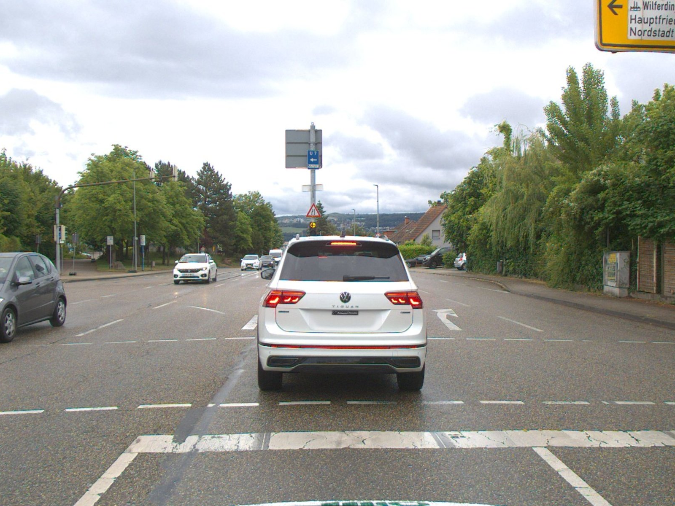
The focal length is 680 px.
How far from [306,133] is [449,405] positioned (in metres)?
31.3

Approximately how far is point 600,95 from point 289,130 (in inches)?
680

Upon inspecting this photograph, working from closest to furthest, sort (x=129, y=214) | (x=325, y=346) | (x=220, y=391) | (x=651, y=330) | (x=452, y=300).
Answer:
(x=325, y=346), (x=220, y=391), (x=651, y=330), (x=452, y=300), (x=129, y=214)

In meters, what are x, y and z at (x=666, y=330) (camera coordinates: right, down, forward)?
(6.87, 1.55, 14.19)

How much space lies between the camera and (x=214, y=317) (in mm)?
16076

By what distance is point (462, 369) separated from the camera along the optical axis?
29.2 ft

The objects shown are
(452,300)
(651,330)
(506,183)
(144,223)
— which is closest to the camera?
(651,330)

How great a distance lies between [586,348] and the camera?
11119mm

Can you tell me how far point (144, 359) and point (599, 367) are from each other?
6.37 meters

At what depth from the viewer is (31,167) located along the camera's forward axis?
2693 inches

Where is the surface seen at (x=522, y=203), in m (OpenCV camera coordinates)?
(9.04, -2.29, 33.25)

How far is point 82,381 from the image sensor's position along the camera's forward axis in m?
8.22

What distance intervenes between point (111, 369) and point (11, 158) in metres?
53.9

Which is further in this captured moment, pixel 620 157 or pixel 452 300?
pixel 620 157

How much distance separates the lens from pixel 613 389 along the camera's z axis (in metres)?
7.75

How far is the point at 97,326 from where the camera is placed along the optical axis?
14.8 metres

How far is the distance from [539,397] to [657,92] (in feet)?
78.4

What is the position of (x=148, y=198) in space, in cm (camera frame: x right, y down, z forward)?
(-1844, -502, 6638)

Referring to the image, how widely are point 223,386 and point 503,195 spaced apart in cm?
2911

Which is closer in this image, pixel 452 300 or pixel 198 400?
pixel 198 400

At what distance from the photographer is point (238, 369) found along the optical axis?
29.1ft

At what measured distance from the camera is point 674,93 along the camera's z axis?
26194mm

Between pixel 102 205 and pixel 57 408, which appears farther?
pixel 102 205
